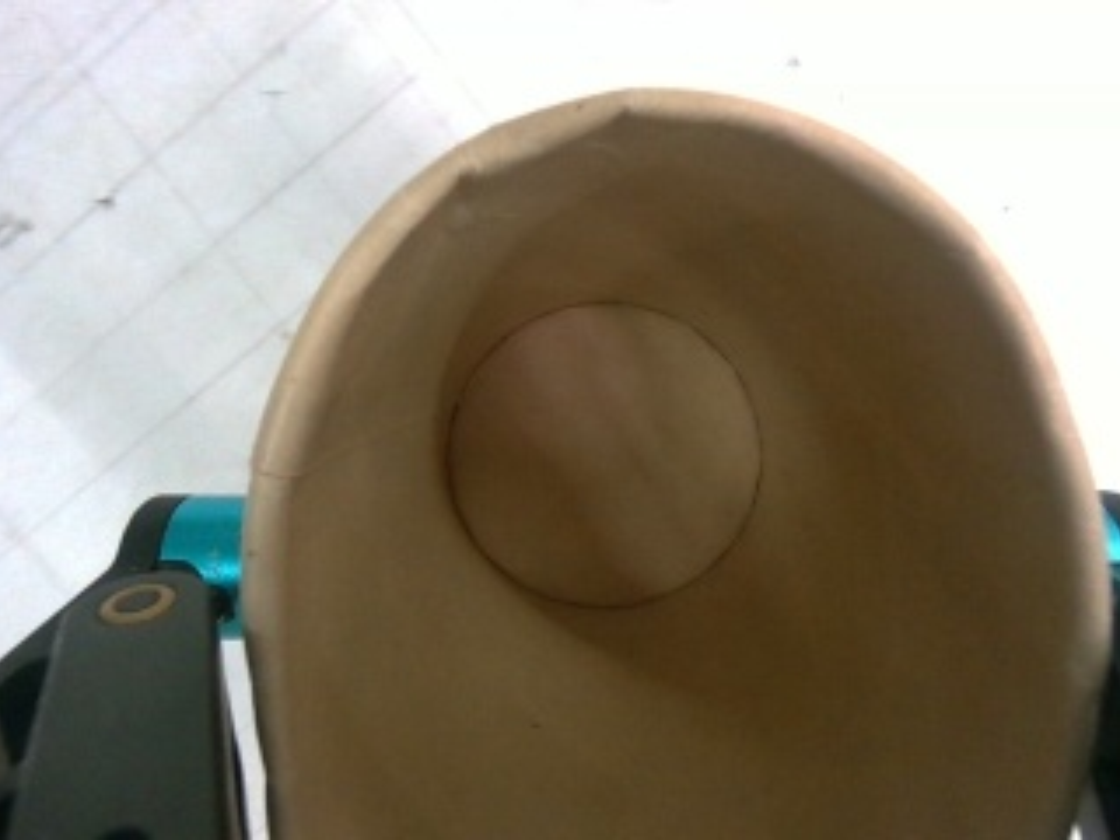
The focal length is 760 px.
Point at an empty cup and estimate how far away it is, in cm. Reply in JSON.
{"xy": [670, 526], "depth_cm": 11.6}
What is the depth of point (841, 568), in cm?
8.8
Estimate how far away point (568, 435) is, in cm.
11.3
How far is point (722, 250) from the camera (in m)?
0.080
